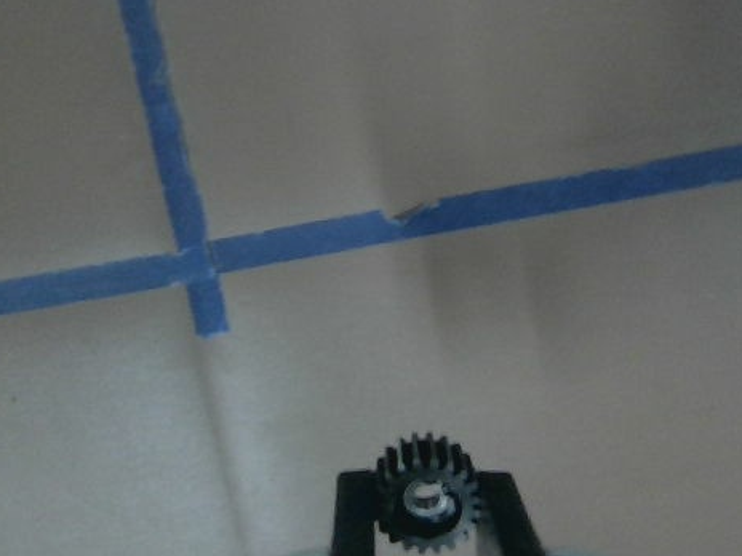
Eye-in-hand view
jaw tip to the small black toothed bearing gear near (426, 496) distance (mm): 15
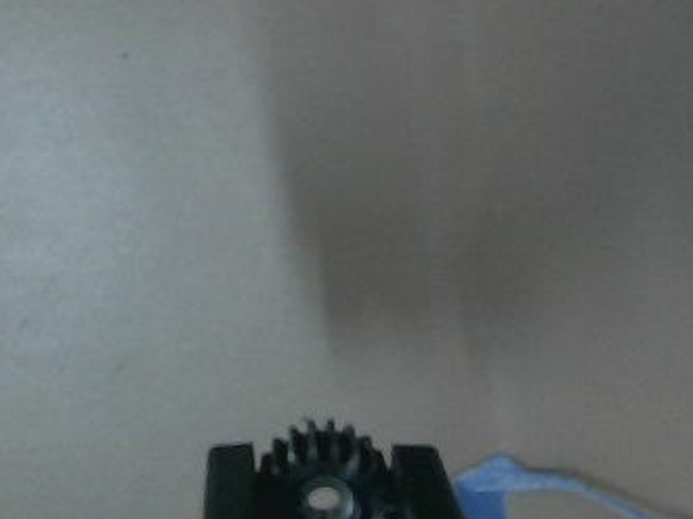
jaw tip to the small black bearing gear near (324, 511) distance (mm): 16
